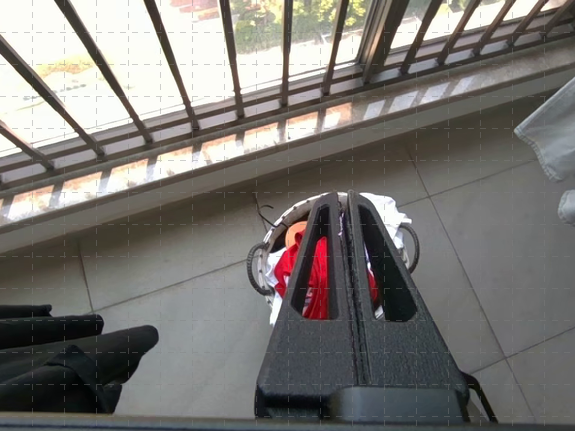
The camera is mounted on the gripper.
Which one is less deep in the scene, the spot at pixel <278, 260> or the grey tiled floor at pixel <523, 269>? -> The spot at pixel <278, 260>
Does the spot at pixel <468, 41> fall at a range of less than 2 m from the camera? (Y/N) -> Y
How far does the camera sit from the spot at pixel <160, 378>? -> Approximately 1.24 m
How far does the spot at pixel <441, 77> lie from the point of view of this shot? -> Approximately 1.28 m
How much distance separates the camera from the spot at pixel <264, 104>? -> Approximately 1.16 m
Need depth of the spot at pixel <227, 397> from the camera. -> Approximately 1.22 m
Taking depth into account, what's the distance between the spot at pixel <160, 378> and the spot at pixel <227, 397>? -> Approximately 0.22 m
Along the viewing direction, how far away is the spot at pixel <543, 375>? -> Approximately 1.26 m
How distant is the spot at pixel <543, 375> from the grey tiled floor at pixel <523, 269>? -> Approximately 0.36 m
